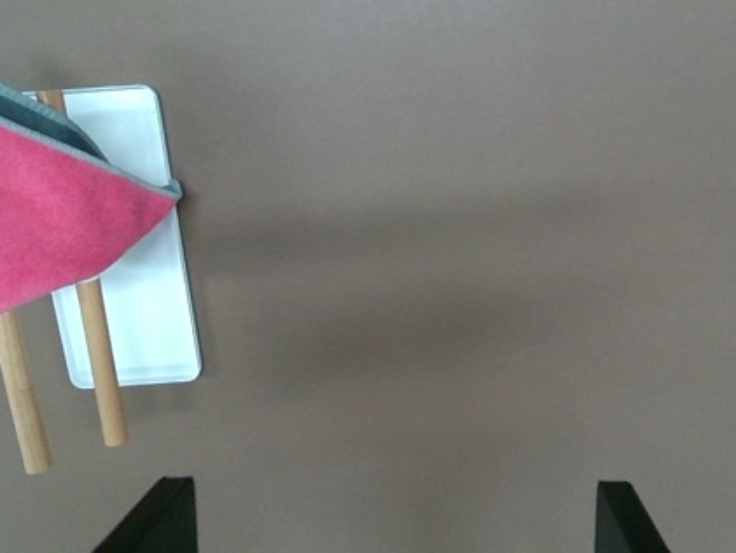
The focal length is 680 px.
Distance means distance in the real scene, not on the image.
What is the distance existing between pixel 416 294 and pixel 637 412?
0.722 ft

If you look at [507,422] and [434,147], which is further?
[507,422]

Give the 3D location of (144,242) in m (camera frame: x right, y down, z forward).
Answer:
(-0.173, -0.028, 0.550)

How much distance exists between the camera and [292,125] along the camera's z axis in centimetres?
51.9

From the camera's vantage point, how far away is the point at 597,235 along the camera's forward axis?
0.530m

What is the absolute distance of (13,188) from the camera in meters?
0.407

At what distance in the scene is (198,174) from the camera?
1.756 ft

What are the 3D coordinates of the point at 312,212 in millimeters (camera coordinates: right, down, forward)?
(-43, -51, 539)

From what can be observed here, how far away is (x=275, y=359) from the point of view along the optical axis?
578mm

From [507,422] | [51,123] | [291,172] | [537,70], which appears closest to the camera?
[51,123]

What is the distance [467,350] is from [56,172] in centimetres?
32.9

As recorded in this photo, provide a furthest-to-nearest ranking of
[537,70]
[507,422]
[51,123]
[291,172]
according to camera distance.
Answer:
[507,422] > [291,172] > [537,70] > [51,123]

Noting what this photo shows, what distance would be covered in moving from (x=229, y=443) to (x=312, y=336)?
0.122 m

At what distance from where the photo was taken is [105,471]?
618 mm

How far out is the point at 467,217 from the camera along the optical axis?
0.532 meters

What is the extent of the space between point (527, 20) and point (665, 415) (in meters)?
0.354

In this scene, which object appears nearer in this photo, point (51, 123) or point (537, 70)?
point (51, 123)

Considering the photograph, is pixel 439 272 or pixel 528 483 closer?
pixel 439 272

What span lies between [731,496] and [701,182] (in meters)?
0.294

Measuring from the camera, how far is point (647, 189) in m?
0.516

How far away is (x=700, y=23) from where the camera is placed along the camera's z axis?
0.476m

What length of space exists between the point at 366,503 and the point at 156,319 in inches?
9.48

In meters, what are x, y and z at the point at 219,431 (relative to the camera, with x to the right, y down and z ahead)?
(-0.124, 0.131, 0.601)
